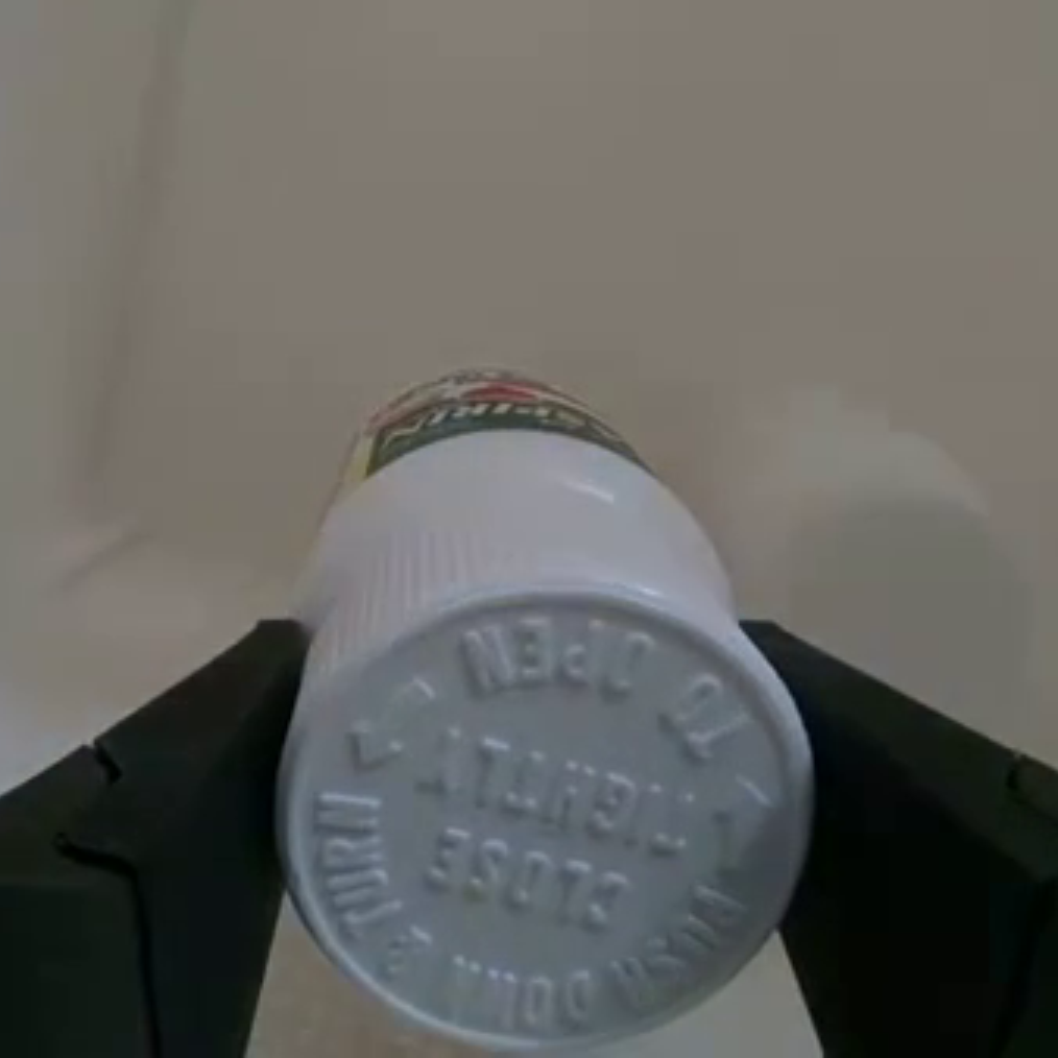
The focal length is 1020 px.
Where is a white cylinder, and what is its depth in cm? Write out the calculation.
Pixel: (546, 787)
Edge pixels: (305, 688), (806, 744)
Size in pixels = √((806 - 305)² + (744 - 688)²) = 504 px
Real size ≈ 4.1 cm
Distance = focal length · real size / size in pixels = 1020 · 4.1 / 504 = 8.3 cm
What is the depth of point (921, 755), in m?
0.074
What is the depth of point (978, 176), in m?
0.170
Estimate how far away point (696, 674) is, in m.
0.080
